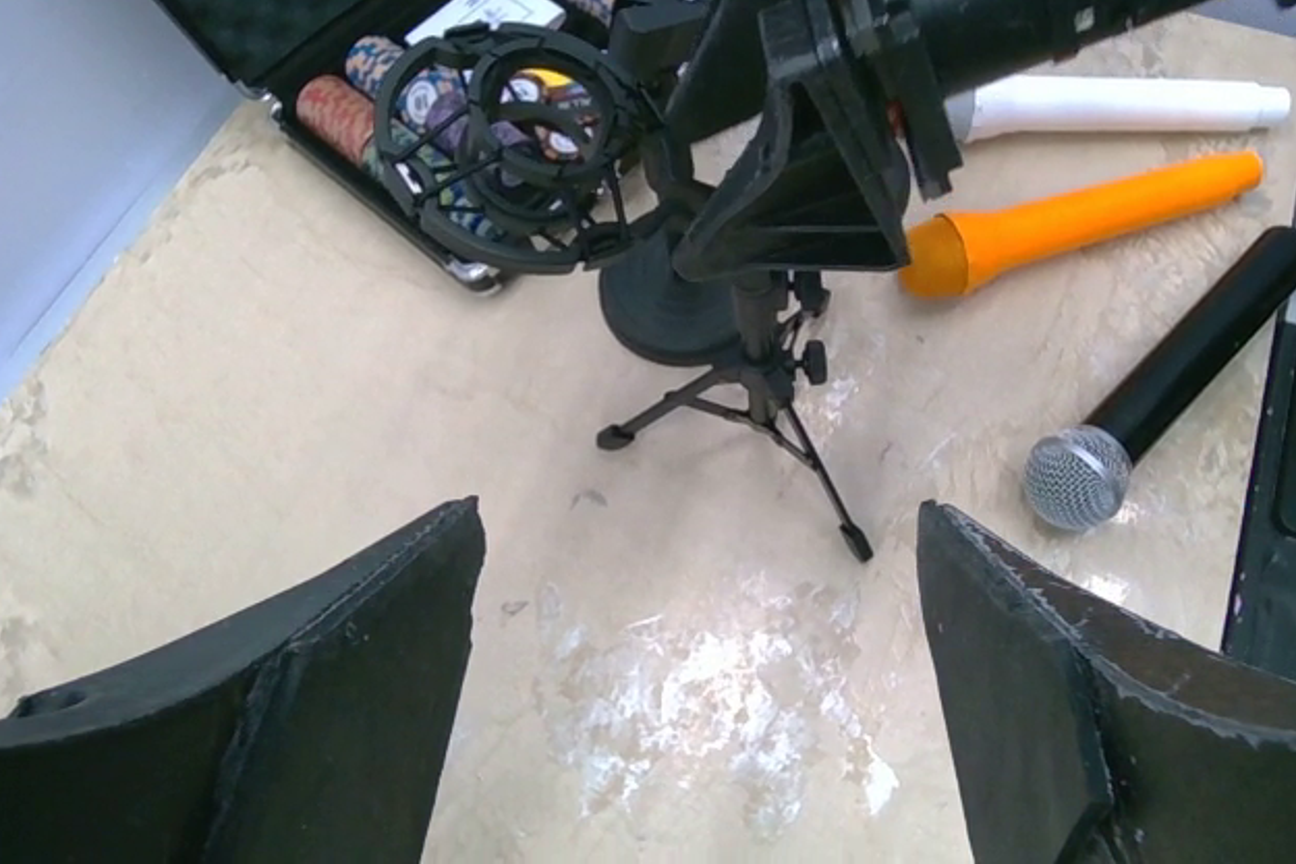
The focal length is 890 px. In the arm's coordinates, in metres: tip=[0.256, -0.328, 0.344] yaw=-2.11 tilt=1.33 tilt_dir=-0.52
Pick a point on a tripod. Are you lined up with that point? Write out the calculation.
Tripod: pixel (755, 388)
Spot straight below the gripper: (773, 733)
Error right in the picture: about -0.003 m
Error up in the picture: about 0.151 m
Picture right, in the arm's axes = (cos(yaw), sin(yaw)) = (cos(-2.11), sin(-2.11)) = (-0.513, -0.858)
Picture up, in the arm's axes = (-sin(yaw), cos(yaw)) = (0.858, -0.513)
Move = error right * picture right + error up * picture up = -0.003 * (-0.513, -0.858) + 0.151 * (0.858, -0.513) = (0.131, -0.075) m
Target = tip + move = (0.256, -0.328) + (0.131, -0.075) = (0.387, -0.403) m
Length of the move = sqrt(0.131^2 + (-0.075)^2) = 0.151 m
Lined up (within 0.02 m)? 0.151 >= 0.02, so no
